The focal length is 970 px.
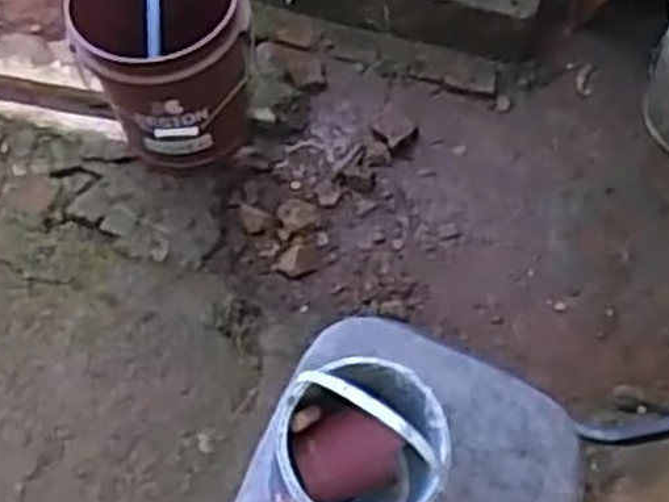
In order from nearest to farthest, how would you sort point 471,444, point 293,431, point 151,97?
point 293,431 → point 471,444 → point 151,97

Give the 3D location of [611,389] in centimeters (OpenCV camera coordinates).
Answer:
(49.3, 24.4, 173.8)

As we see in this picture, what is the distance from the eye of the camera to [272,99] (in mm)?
2021

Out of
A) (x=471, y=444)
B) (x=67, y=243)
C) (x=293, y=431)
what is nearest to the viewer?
(x=293, y=431)

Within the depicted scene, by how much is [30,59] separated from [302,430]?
129.7cm

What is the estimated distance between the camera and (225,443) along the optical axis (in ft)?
5.576

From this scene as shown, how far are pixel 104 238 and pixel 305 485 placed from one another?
37.91 inches

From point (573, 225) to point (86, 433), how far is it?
0.976 m

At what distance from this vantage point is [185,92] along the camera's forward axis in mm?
1683

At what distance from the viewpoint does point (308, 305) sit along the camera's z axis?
184.8 centimetres

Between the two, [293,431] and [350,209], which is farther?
[350,209]

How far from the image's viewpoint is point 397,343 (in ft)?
4.251

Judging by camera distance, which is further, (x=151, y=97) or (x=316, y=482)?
(x=151, y=97)

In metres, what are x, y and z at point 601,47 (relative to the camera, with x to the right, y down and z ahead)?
(0.574, -0.436, 2.047)

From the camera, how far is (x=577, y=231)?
188.3 centimetres

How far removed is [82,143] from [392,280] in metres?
0.686

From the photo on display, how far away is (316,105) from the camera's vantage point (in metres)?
2.033

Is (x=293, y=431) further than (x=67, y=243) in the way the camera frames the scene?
No

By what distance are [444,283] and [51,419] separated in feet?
2.458

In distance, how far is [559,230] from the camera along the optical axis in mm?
1888

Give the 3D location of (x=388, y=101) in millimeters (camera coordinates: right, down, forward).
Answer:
(114, -315, 2033)

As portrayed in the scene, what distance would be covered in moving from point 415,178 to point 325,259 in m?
0.255

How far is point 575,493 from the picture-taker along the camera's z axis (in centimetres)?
125.4
